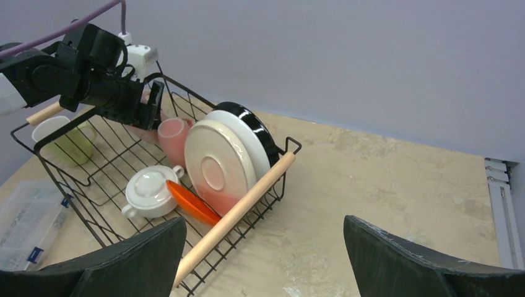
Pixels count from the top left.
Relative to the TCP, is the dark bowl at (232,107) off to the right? no
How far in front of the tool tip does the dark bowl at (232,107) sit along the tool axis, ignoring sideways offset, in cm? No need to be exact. 34 cm
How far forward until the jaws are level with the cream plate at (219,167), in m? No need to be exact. 0.28 m
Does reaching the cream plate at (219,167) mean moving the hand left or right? left
